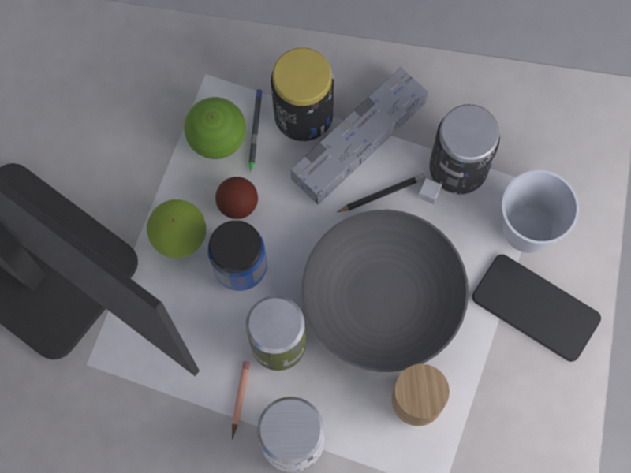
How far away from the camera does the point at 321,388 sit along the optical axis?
153.1 cm

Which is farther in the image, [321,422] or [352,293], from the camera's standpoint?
[352,293]

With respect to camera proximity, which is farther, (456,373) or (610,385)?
(610,385)

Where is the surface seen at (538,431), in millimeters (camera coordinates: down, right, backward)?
(231, 263, -1516)

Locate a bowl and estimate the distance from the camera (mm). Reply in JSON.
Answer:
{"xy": [385, 290], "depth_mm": 1558}

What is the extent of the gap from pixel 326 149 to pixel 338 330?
0.731 ft

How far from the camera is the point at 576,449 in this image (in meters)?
1.51

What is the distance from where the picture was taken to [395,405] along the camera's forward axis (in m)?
1.49

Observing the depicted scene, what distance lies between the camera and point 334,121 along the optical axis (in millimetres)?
1622

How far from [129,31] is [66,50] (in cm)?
8.4

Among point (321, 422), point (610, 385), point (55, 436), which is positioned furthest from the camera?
point (610, 385)

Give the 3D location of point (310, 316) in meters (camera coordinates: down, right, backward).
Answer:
(0.094, -0.006, -1.512)

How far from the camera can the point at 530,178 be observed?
59.76 inches

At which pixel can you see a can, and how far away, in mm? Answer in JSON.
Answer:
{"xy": [291, 433], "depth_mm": 1407}

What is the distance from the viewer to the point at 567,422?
4.981 ft

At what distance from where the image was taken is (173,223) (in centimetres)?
151.8

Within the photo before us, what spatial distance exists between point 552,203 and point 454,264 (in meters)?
0.14

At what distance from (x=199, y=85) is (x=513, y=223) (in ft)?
1.42

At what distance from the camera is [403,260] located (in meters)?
1.57
